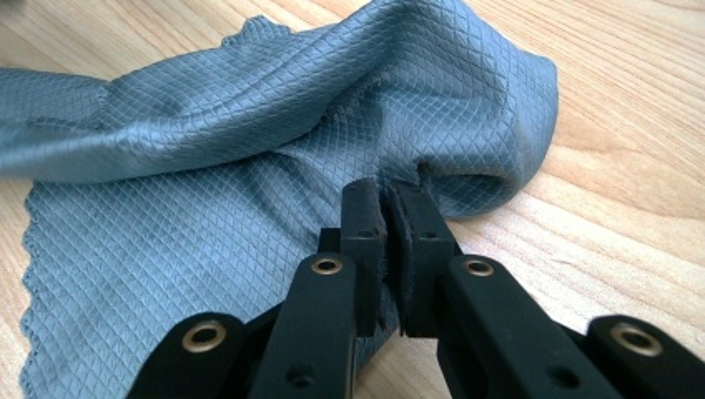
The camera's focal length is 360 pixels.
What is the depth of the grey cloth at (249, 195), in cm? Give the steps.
Actual size ~ 14.7 cm
Edge pixels: (25, 240), (550, 136)
Apparent size = sqrt((550 - 25)**2 + (240 - 136)**2) = 535 px
Distance = focal length * actual size / apparent size = 360 * 14.7 / 535 = 9.9 cm
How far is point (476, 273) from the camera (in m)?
0.068
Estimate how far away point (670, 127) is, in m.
0.133
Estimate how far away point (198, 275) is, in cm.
9.0
